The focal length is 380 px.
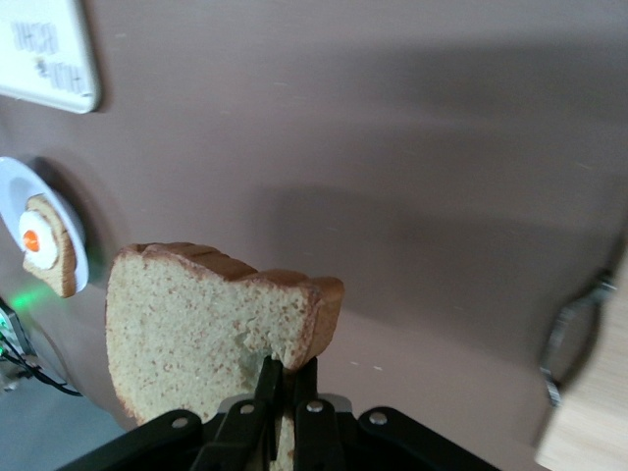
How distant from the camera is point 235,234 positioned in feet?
1.273

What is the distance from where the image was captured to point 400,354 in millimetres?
343

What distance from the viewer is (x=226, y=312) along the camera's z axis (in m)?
0.157

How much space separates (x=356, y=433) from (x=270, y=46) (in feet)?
0.870

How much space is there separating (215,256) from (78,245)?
444 millimetres

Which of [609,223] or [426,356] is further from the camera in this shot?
[426,356]

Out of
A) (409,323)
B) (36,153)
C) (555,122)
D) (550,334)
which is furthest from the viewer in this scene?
(36,153)

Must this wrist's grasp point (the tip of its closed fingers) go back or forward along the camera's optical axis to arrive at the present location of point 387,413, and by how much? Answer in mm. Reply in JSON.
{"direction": "back", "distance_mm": 54}

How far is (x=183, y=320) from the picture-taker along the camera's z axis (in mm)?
172

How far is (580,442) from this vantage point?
0.908 ft

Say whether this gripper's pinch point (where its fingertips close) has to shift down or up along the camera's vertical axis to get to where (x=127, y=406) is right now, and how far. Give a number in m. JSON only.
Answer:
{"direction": "down", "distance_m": 0.033}

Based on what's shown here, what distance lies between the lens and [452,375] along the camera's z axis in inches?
12.73

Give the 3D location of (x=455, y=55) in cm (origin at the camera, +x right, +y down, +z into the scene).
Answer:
(8.2, -10.7, 22.2)

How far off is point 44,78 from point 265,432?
50.5 cm

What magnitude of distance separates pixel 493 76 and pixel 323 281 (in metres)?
0.163

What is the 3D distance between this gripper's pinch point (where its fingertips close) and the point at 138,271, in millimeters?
92

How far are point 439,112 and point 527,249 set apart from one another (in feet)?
0.352

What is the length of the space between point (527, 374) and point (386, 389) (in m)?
0.133

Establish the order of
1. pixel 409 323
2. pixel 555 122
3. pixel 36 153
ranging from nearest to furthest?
pixel 555 122
pixel 409 323
pixel 36 153

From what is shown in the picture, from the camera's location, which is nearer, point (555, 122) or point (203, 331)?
point (203, 331)

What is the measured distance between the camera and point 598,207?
0.716 feet

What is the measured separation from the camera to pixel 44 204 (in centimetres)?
53.0

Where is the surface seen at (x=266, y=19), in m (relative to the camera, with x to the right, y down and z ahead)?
(-0.036, -0.158, 0.273)

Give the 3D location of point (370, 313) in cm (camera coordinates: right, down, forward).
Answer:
(4.9, 6.9, 34.1)

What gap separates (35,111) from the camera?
1.599 ft

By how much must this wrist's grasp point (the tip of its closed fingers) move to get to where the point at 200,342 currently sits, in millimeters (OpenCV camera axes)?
(-40, -13, 3)

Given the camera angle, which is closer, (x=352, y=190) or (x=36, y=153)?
(x=352, y=190)
